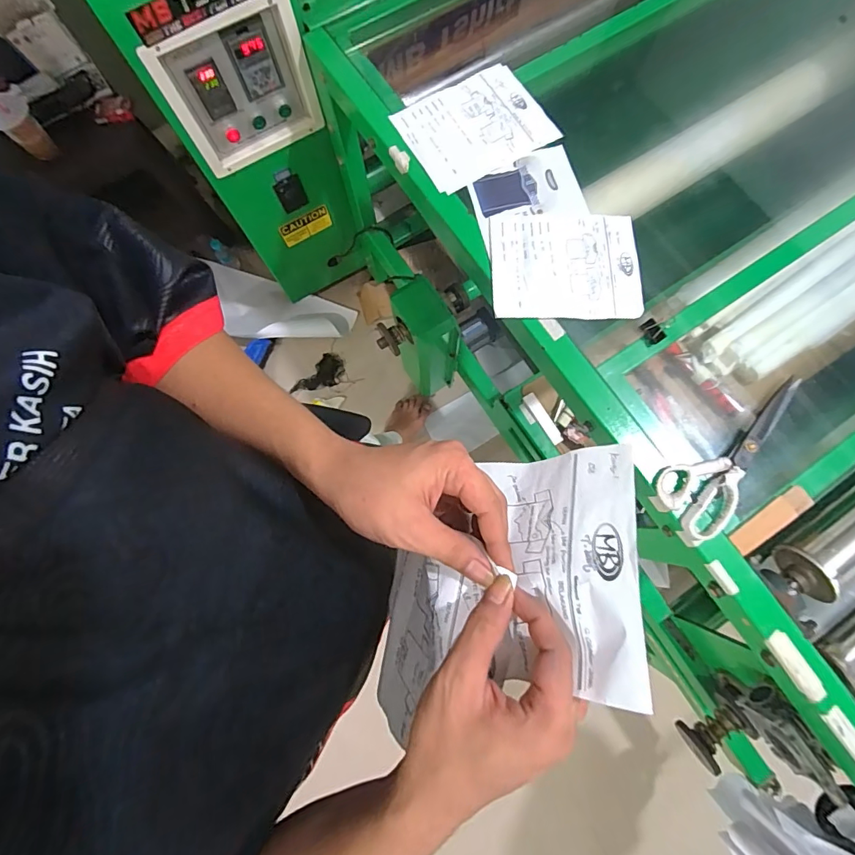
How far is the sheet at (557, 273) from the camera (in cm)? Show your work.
Edges: (490, 266), (639, 266)
Physical size across the line of sight ≈ 21.2 cm
Size in the image = 639 − 490 = 149 px
Focal length ≈ 460 px
Distance = focal length × physical size / size in the image = 460 × 21.2 / 149 = 65.4 cm
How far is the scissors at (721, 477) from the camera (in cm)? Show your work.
Edges: (654, 488), (802, 383)
Physical size across the line of sight ≈ 22.0 cm
Size in the image = √((802 − 654)² + (488 − 383)²) = 181 px
Distance = focal length × physical size / size in the image = 460 × 22.0 / 181 = 55.9 cm
